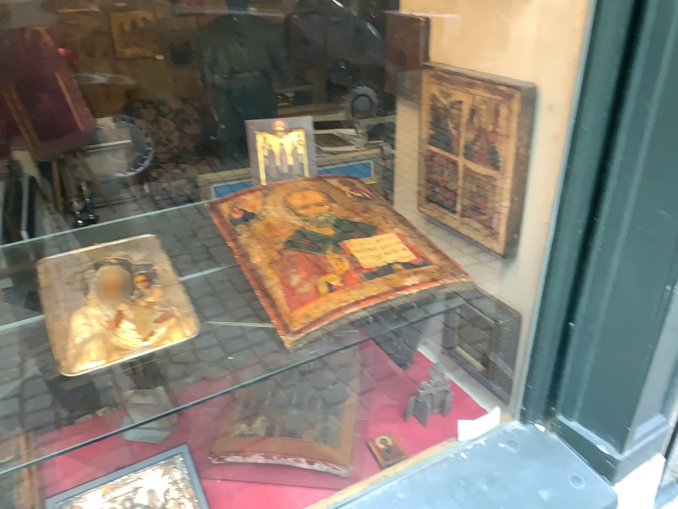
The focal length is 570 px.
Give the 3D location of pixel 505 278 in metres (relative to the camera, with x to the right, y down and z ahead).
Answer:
(0.36, 0.05, 1.19)

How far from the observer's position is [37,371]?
698mm

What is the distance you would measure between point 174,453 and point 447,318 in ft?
1.95

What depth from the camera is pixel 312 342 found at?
92 centimetres

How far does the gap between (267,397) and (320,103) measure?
489mm

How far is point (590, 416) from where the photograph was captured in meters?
1.17

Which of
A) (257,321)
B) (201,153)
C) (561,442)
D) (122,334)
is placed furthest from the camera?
(561,442)

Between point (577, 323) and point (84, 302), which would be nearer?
point (84, 302)

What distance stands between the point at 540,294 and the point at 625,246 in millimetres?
180

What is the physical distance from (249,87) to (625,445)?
1.03 m

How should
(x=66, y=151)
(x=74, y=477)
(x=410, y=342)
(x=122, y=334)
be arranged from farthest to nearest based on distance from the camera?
1. (x=74, y=477)
2. (x=410, y=342)
3. (x=122, y=334)
4. (x=66, y=151)

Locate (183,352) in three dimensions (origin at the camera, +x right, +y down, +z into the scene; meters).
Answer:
(-0.25, 0.16, 0.93)

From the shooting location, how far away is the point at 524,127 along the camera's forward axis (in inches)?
41.4

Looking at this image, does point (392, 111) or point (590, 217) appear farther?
point (590, 217)

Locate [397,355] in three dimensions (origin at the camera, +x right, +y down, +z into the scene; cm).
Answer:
(11, 18, 100)

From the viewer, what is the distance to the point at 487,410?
4.36 feet

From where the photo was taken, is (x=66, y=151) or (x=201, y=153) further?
(x=201, y=153)

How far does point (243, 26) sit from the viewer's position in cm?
63

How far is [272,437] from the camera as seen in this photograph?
1003mm

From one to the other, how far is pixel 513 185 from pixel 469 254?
284 mm

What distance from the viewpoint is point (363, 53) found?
0.71 meters

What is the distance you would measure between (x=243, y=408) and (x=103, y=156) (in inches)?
19.5

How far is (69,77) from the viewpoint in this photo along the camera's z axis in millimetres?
566
